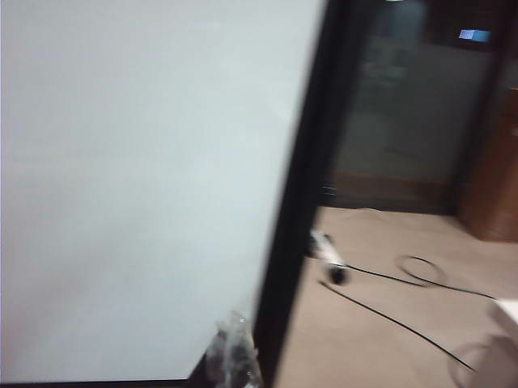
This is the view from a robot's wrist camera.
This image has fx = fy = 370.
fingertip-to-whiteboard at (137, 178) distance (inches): 8.7
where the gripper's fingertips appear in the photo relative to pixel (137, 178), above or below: below
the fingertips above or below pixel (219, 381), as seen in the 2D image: above
